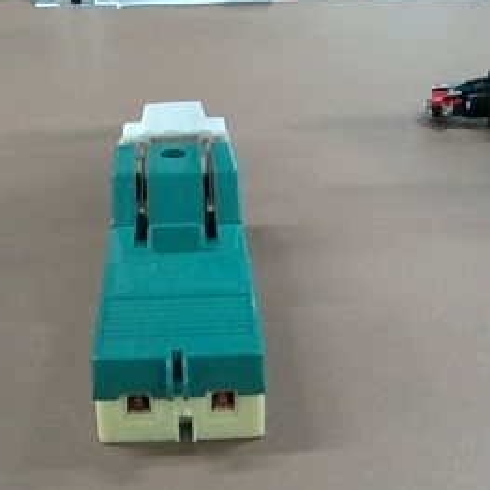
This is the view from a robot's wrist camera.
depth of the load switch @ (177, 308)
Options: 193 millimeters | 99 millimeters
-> 193 millimeters
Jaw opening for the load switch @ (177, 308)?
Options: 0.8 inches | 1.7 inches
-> 1.7 inches
